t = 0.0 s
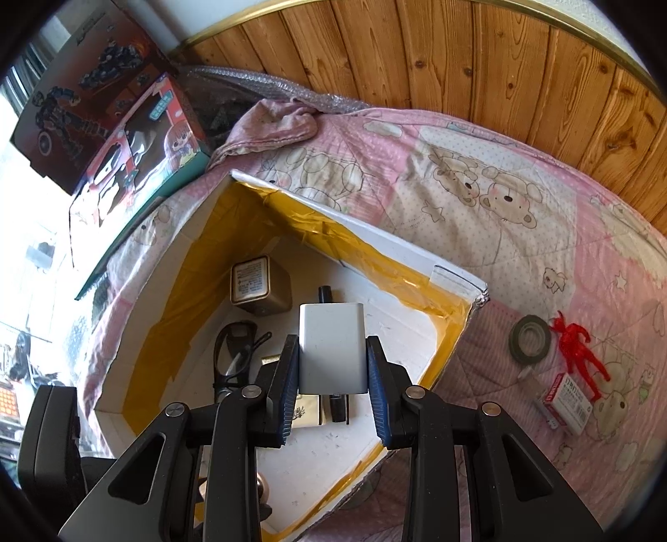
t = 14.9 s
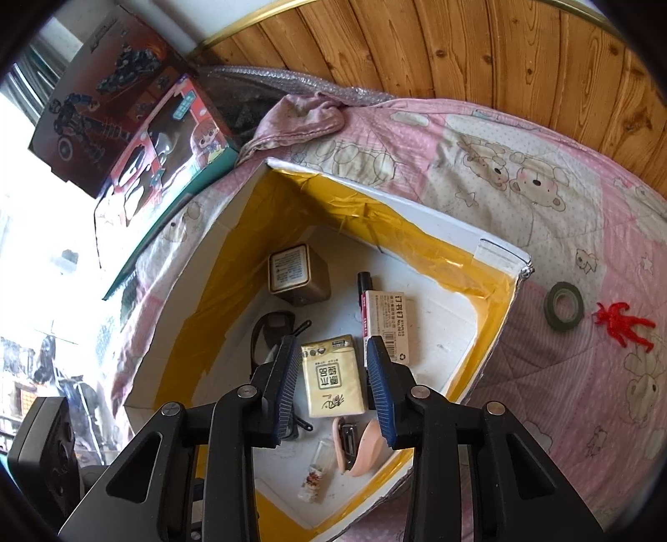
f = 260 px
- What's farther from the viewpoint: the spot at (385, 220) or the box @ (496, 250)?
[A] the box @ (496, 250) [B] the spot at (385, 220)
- [B] the spot at (385, 220)
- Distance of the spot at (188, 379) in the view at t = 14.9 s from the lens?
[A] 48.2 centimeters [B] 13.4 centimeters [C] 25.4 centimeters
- [C] 25.4 centimeters
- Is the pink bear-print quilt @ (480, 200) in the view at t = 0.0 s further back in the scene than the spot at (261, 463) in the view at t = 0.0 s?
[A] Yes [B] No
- [A] Yes
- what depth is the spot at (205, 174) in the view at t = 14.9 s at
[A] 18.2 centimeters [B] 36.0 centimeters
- [B] 36.0 centimeters
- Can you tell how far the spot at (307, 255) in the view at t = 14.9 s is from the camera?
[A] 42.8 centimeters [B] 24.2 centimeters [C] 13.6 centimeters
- [B] 24.2 centimeters
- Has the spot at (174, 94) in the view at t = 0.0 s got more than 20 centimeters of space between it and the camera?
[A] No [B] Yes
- [B] Yes
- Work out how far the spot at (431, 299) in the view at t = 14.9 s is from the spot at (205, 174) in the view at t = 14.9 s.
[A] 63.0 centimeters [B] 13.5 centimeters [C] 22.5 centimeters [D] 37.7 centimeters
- [D] 37.7 centimeters
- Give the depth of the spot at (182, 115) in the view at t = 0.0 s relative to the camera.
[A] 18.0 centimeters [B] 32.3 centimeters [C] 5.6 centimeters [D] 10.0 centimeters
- [B] 32.3 centimeters
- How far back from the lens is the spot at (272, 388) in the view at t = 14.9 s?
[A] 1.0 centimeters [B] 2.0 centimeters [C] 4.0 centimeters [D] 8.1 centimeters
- [D] 8.1 centimeters
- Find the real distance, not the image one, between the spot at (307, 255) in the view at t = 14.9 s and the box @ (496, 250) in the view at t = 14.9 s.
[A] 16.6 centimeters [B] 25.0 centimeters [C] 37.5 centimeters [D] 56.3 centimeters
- [A] 16.6 centimeters
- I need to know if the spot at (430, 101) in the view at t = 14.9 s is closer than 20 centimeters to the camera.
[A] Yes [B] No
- [B] No
